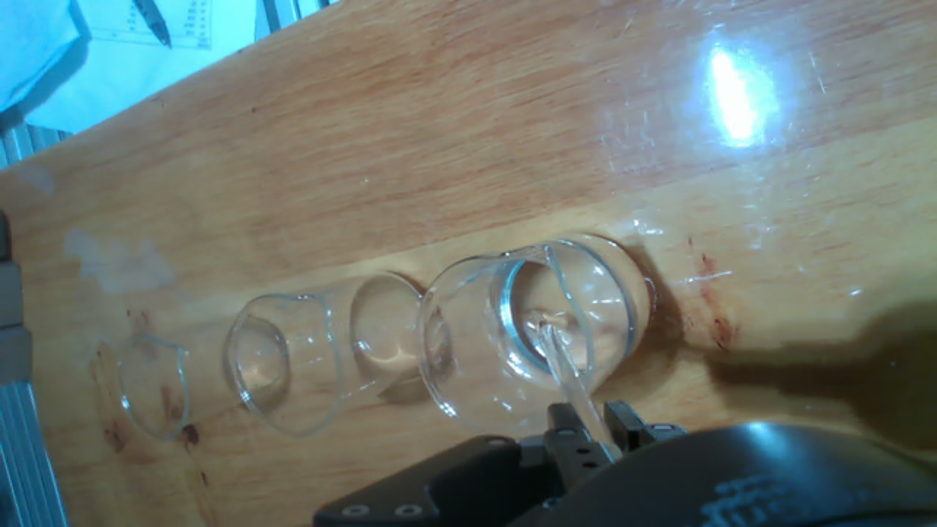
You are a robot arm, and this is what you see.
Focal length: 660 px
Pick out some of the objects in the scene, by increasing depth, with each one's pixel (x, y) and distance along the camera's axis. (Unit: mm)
clear glass beaker: [297, 360], 495 mm
white paper sheet: [125, 63], 535 mm
white paper sheet: [34, 35], 572 mm

